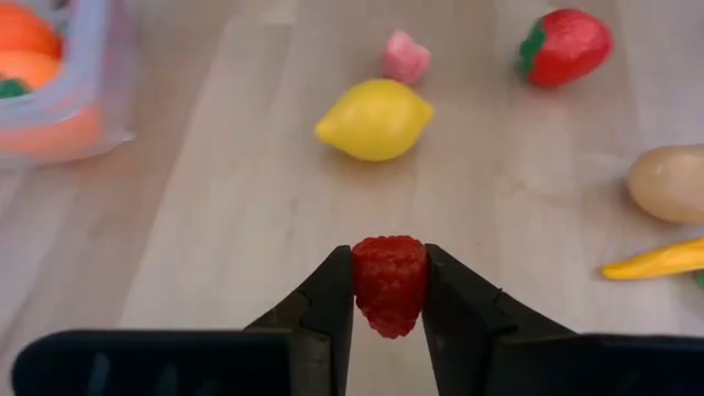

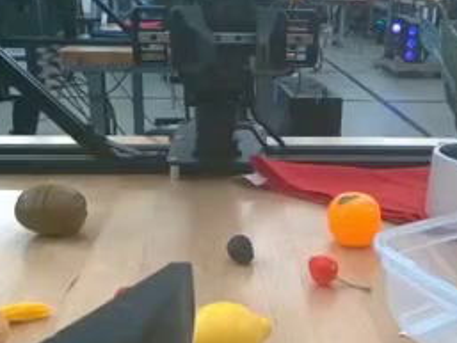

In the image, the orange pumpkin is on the right.
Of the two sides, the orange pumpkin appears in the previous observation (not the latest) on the left.
